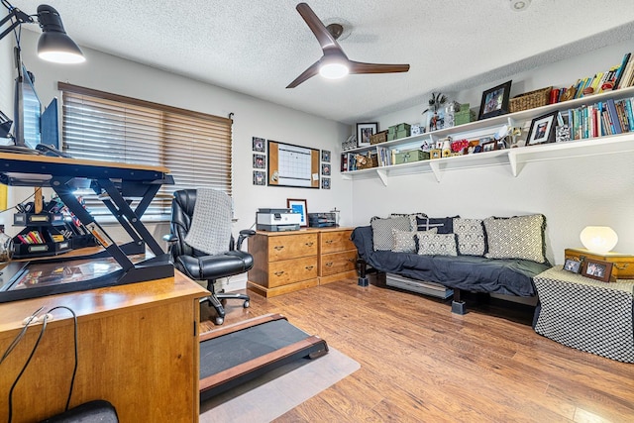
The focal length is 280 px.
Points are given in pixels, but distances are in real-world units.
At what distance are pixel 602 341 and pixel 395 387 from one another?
1.48 metres

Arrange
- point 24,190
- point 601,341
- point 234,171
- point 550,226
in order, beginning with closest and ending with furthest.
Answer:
point 601,341
point 24,190
point 550,226
point 234,171

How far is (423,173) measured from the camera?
143 inches

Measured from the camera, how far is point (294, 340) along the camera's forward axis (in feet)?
6.23

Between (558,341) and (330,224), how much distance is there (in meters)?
2.65

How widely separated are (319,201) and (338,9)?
103 inches

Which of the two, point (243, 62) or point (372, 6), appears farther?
point (243, 62)

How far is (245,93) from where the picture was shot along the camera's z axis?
335cm

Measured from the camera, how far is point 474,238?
9.48ft

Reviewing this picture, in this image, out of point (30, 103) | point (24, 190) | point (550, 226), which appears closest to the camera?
point (30, 103)

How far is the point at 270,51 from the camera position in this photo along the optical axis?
7.88 feet

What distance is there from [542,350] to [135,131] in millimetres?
3797

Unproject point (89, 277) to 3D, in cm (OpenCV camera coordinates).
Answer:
(-78, 23, 95)

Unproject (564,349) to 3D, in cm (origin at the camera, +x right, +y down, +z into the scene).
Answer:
(171, 96, 192)

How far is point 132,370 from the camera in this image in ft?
2.51

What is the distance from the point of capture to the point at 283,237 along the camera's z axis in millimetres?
3139

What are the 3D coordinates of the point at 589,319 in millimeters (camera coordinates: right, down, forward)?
(1837, 727, 1857)

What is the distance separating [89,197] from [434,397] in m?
2.99

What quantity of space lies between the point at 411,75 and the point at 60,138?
10.7 ft

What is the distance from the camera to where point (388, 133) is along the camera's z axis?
378 centimetres

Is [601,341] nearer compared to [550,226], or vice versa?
[601,341]

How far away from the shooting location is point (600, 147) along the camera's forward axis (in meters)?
2.37
